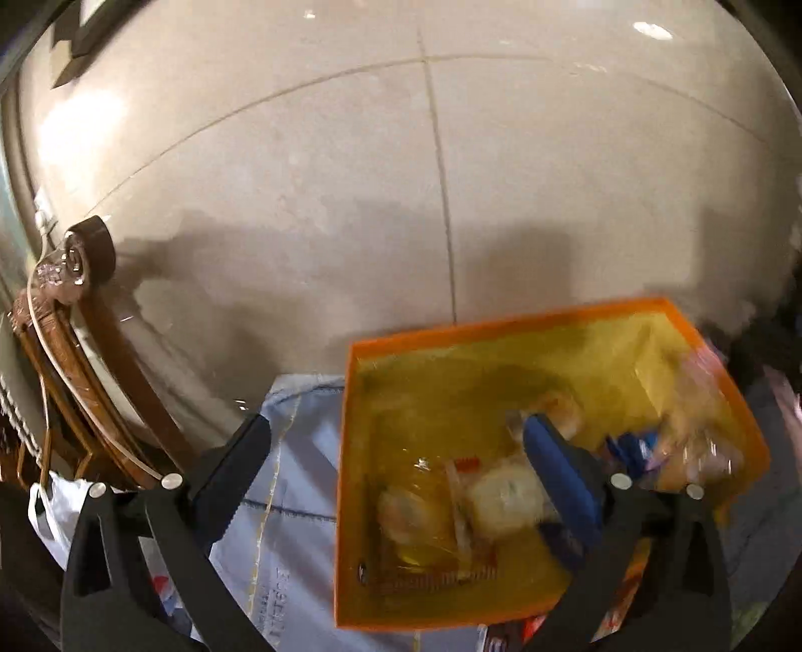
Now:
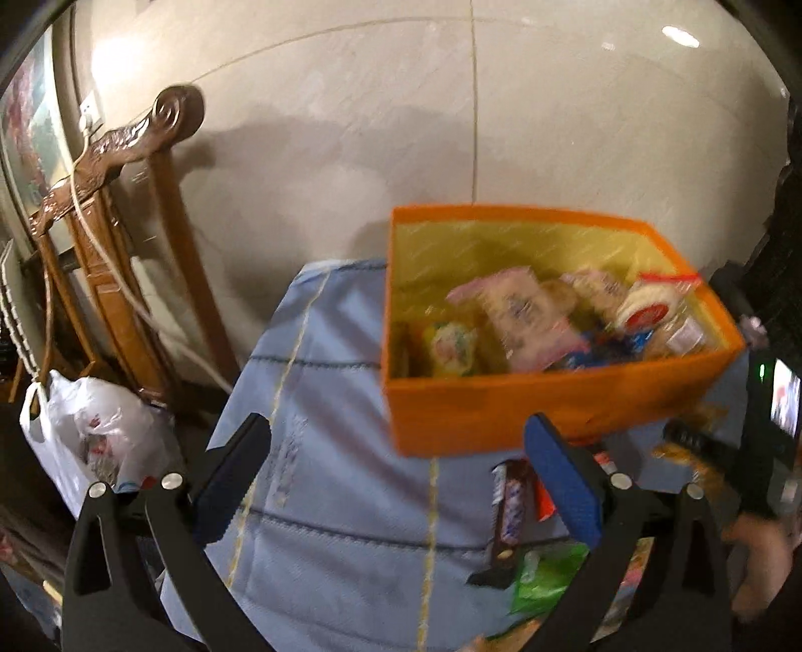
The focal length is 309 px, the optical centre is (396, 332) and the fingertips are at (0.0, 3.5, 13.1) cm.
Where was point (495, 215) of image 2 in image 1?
[479, 334]
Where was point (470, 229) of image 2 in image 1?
[449, 354]
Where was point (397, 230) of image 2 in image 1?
[358, 369]
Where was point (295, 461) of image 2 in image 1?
[283, 610]
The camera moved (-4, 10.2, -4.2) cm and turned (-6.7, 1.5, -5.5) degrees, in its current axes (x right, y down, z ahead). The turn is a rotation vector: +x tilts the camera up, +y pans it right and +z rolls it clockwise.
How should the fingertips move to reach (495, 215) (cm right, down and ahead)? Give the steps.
Same point in image 1: (479, 334)
Lens distortion: too large to triangulate
Estimated depth ≈ 29.6 cm
Right of the camera ≈ 10.5 cm
Down from the camera ≈ -12.3 cm
From the fingertips = (right, down, depth) - fingertips = (10.5, -12.3, 29.6) - (0.0, 3.5, 13.1) = (10.5, -15.8, 16.5) cm
Would the fingertips close on that exact spot? no
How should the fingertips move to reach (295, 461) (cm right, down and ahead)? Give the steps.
Same point in image 1: (283, 610)
Lens distortion: too large to triangulate
Estimated depth ≈ 23.9 cm
Right of the camera ≈ -8.6 cm
Down from the camera ≈ 11.0 cm
From the fingertips = (right, down, depth) - fingertips = (-8.6, 11.0, 23.9) - (0.0, 3.5, 13.1) = (-8.6, 7.5, 10.8) cm
Would the fingertips close on that exact spot? no
